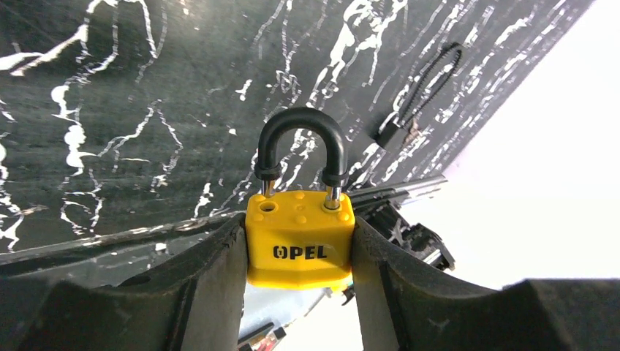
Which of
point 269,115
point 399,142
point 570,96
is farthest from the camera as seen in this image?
point 570,96

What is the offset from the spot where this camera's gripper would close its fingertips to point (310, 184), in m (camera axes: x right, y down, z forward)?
(0.009, -0.011, 0.218)

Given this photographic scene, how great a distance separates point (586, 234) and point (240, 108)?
70.4 cm

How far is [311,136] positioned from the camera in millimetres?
301

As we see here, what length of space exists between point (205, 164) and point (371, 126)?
0.20m

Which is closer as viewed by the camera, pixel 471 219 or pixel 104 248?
pixel 104 248

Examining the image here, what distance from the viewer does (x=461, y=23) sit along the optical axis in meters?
0.32

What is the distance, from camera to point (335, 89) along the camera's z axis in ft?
0.89

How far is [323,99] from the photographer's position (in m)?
0.27

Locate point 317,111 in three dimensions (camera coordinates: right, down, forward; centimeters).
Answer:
(0.5, -2.3, 11.0)

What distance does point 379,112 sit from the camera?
346 millimetres

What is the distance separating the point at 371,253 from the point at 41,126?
167 millimetres

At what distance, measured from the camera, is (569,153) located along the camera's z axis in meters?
0.59

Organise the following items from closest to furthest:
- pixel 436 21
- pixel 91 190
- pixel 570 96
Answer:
pixel 91 190 < pixel 436 21 < pixel 570 96

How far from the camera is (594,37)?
552 mm

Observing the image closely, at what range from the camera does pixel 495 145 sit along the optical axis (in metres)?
0.68

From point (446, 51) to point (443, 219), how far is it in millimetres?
537

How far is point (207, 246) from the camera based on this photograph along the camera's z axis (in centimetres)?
10.5

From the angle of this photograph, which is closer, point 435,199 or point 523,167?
point 523,167

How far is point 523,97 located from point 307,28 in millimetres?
600

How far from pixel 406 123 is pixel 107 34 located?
1.122 ft

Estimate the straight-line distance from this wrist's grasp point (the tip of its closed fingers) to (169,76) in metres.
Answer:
0.11

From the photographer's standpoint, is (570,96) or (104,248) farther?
(570,96)

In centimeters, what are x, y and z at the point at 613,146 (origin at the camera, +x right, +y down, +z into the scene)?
(54.7, -5.6, 55.2)

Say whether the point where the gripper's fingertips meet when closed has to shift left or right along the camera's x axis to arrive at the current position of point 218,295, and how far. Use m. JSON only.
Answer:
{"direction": "left", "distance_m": 0.022}

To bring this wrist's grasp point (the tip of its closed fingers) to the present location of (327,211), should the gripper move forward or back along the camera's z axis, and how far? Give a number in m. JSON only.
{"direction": "back", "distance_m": 0.022}

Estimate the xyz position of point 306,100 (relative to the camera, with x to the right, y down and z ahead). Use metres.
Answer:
(0.002, -0.064, 0.260)
